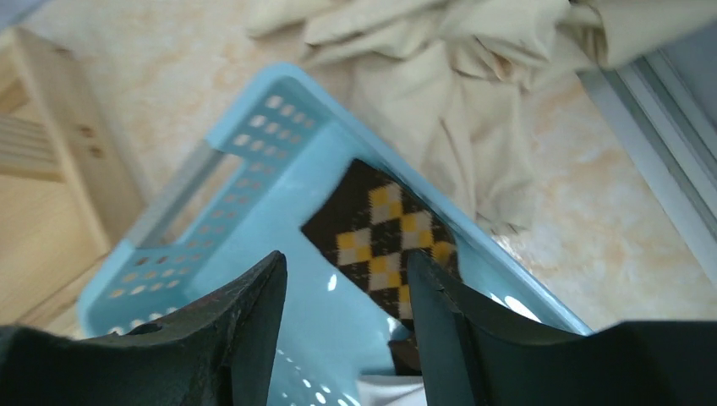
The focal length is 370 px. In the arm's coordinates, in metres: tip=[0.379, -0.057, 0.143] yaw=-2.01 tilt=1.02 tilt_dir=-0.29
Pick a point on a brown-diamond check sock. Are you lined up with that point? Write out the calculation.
Brown-diamond check sock: pixel (372, 223)
Where the gripper would land if it went straight down: (389, 256)
Offset right in the picture ≈ -0.010 m
Offset up in the picture ≈ 0.022 m
Picture right, in the arm's axes = (cos(yaw), sin(yaw)) = (cos(-2.01), sin(-2.01)) = (-0.425, -0.905)
Picture up, in the arm's axes = (-sin(yaw), cos(yaw)) = (0.905, -0.425)
Move = offset right × picture right + offset up × picture up = -0.010 × (-0.425, -0.905) + 0.022 × (0.905, -0.425) = (0.024, 0.000) m
New position = tip + move = (0.379, -0.057) + (0.024, 0.000) = (0.403, -0.057) m
Distance to move = √(0.024² + 0.000²) = 0.024 m
Lined up (within 0.02 m)? 0.024 ≥ 0.02, so no
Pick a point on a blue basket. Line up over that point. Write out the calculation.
Blue basket: pixel (287, 128)
Where the gripper would land if it went straight down: (389, 256)
Offset right in the picture ≈ -0.059 m
Offset up in the picture ≈ 0.081 m
Picture right, in the arm's axes = (cos(yaw), sin(yaw)) = (cos(-2.01), sin(-2.01)) = (-0.425, -0.905)
Picture up, in the arm's axes = (-sin(yaw), cos(yaw)) = (0.905, -0.425)
Move = offset right × picture right + offset up × picture up = -0.059 × (-0.425, -0.905) + 0.081 × (0.905, -0.425) = (0.098, 0.019) m
New position = tip + move = (0.379, -0.057) + (0.098, 0.019) = (0.477, -0.038) m
Distance to move = √(0.098² + 0.019²) = 0.100 m
Already lined up (within 0.02 m)? 0.100 ≥ 0.02, so no
